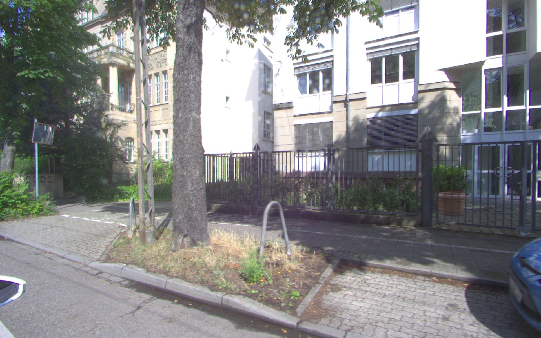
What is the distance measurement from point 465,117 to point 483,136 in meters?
1.67

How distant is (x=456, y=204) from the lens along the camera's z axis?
309 inches

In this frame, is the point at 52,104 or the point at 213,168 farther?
the point at 52,104

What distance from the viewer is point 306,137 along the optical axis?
14.6m

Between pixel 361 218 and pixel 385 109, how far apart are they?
714cm

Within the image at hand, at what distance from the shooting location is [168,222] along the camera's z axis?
26.9 ft

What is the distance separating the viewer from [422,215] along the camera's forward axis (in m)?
6.81

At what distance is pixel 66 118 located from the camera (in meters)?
15.7

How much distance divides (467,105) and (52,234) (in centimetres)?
1636

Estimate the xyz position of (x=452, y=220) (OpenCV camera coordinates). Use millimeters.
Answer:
(4945, 1212, 7508)

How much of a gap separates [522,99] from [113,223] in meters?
17.9

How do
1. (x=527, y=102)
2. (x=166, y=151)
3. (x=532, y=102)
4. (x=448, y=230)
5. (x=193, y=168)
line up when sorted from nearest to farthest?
(x=193, y=168) → (x=448, y=230) → (x=527, y=102) → (x=532, y=102) → (x=166, y=151)

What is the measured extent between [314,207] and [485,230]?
4250 mm

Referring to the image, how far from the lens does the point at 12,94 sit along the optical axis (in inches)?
394

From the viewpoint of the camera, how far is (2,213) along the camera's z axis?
924 cm

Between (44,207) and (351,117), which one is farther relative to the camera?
(351,117)

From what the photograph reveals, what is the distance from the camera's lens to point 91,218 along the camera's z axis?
9.29 metres

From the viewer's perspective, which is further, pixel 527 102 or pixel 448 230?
pixel 527 102

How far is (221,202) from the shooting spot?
984 centimetres

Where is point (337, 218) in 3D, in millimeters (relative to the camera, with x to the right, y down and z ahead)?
(1856, 1200, 7734)

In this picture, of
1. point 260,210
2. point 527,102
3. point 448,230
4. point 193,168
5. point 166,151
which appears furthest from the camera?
point 166,151

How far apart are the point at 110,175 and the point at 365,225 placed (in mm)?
18467

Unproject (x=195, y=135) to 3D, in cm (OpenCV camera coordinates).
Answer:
(-134, -66, 492)
